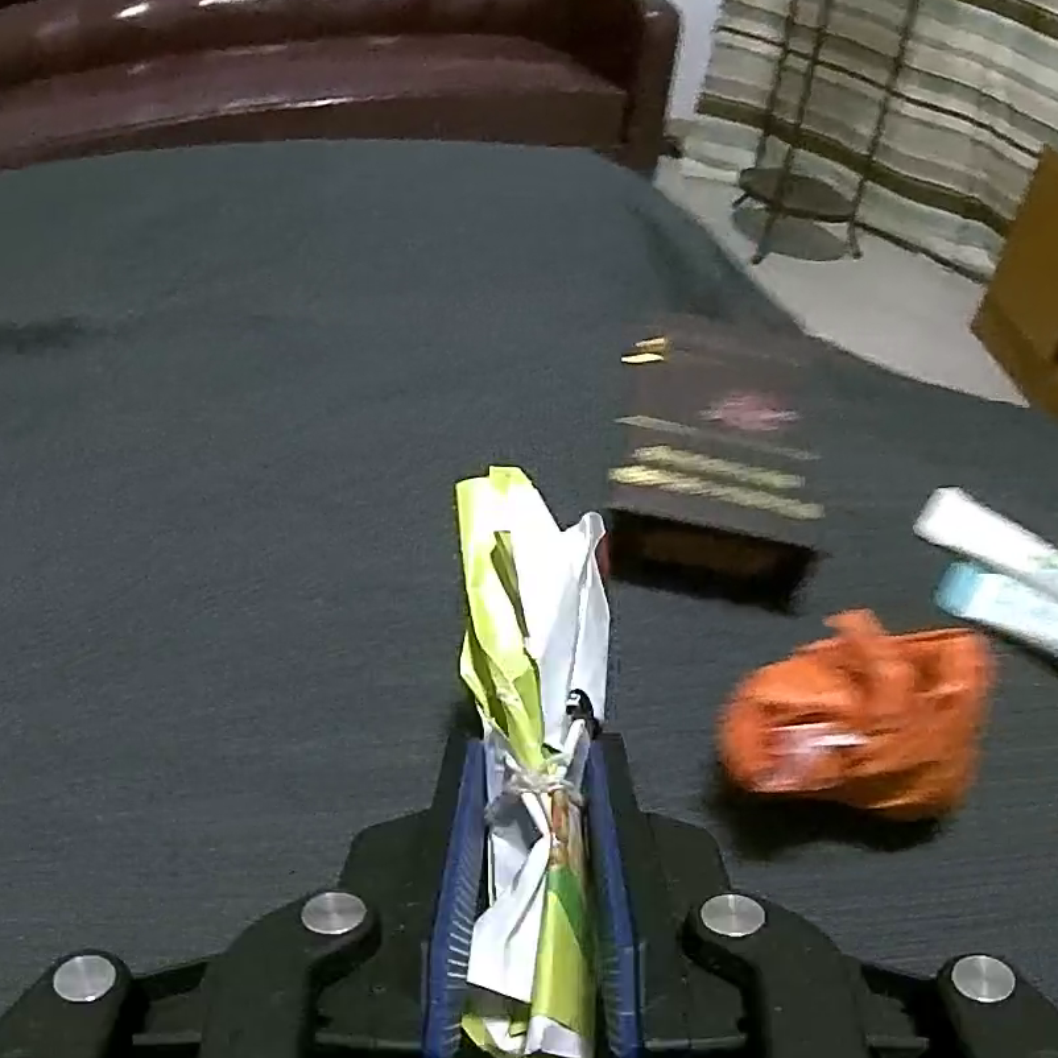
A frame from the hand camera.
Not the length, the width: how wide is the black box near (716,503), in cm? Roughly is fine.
I'd estimate 5 cm.
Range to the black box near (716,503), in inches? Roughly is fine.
Approximately 8 in.
